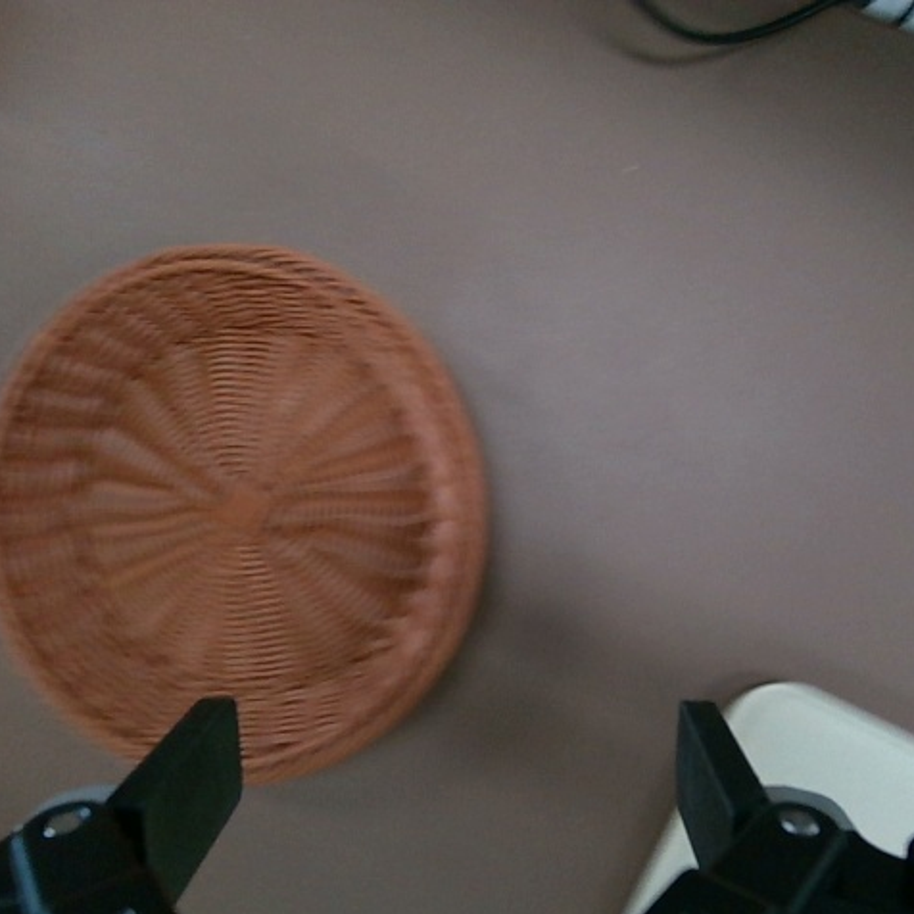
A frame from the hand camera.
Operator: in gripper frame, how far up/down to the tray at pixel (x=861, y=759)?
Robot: The gripper should go 14.9 centimeters down.
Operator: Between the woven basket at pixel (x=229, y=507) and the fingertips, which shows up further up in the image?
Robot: In the image, the woven basket at pixel (x=229, y=507) appears further up.
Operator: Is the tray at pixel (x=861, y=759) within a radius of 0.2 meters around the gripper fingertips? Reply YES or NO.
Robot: NO.
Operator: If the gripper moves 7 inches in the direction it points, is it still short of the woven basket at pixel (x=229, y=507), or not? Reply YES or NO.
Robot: YES.
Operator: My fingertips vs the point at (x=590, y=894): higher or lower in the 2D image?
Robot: The fingertips are higher in the 2D image.
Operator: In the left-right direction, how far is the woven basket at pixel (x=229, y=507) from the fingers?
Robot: My estimate is 16.1 centimeters left.
